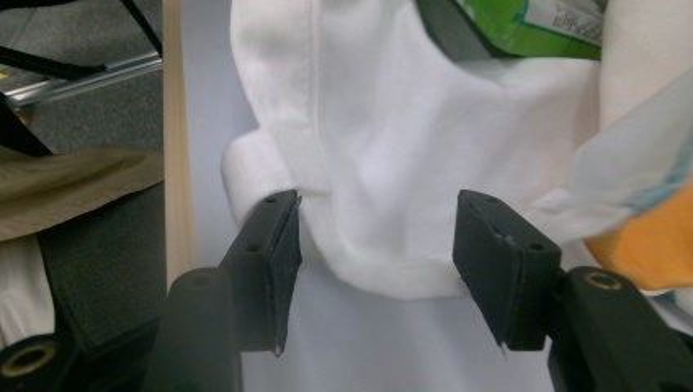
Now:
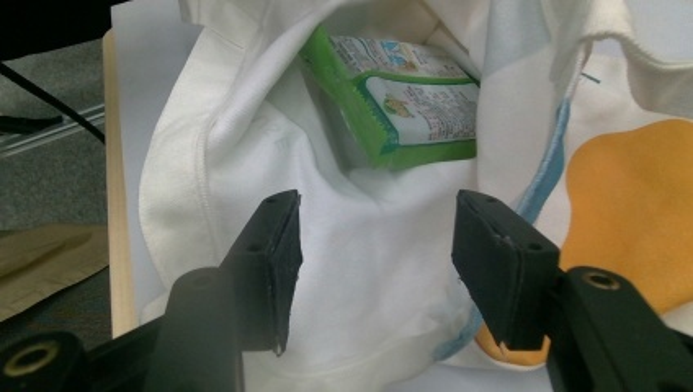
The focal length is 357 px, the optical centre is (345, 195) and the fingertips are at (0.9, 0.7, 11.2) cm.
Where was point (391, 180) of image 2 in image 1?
[502, 67]
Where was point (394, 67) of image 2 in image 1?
out of view
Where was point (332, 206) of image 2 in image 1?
[446, 75]
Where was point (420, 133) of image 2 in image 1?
[547, 13]
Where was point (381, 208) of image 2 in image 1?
[498, 90]
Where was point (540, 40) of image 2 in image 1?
out of view
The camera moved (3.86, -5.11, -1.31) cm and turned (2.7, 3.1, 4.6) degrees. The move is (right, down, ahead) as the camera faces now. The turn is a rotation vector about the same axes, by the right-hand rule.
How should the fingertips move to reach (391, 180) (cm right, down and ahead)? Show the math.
Same point in image 1: (502, 67)
Lens distortion: small
Without the rotation = (502, 67) rotated by (-2.7, -3.1, -4.6) degrees = (468, 77)
Disparity in y = 77 − 180 = -103 px
Pixels from centre = 77 − 195 = -118 px
Depth = (focal length × move down − pixels from centre × move ahead) / disparity = (357 × (-5.11) − (-118) × (-1.31)) / (-103) = (-1824.27 − 154.58) / (-103) = -1978.85 / (-103) = 19.2 cm
Right of the camera = (x − centre x) × depth / focal length = (391 − 345) × 19.2 / 357 = 2.5 cm
Down from the camera = (y − centre y) × depth / focal length = (180 − 195) × 19.2 / 357 = -0.8 cm
Offset = (right, down, depth) − fingertips = (2.5, -0.8, 19.2) − (0.9, 0.7, 11.2) = (1.6, -1.5, 8.0) cm
Between the fingers? no
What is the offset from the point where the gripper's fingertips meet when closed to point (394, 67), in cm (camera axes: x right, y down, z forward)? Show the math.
Same point in image 1: out of view, so can't triangulate
Depth by eye ≈ 22.0 cm
Right of the camera = (x − centre x) × depth / focal length = (394 − 345) × 22.0 / 357 = 3.0 cm
Down from the camera = (y − centre y) × depth / focal length = (67 − 195) × 22.0 / 357 = -7.9 cm
Offset = (right, down, depth) − fingertips = (3.0, -7.9, 22.0) − (0.9, 0.7, 11.2) = (2.1, -8.6, 10.8) cm
Between the fingers? no
